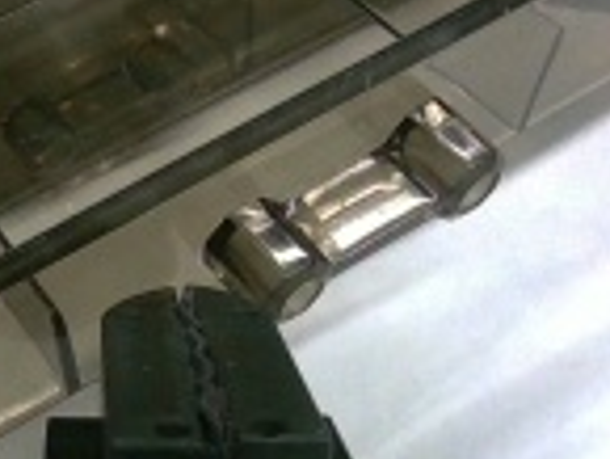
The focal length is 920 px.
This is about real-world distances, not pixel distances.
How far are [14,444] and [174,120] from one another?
7.8cm

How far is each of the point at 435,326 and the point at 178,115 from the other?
0.215ft

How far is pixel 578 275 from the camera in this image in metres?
0.17

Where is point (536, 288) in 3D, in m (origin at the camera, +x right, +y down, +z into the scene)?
(0.037, 0.010, 0.163)

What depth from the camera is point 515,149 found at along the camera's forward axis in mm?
183

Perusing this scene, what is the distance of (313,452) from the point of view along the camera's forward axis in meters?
0.08

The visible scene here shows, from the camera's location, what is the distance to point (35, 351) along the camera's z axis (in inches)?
3.88

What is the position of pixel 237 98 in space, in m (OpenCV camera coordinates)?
(-0.014, -0.026, 0.187)

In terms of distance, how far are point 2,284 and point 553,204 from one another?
0.371ft

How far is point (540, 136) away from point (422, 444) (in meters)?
0.07

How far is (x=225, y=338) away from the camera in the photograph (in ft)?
0.30

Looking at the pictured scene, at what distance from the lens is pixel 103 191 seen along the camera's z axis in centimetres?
17.0

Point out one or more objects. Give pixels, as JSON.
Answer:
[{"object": "metal latch", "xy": [347, 225]}]

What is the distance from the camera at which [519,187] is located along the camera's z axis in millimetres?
177

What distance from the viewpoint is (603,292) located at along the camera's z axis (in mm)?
163
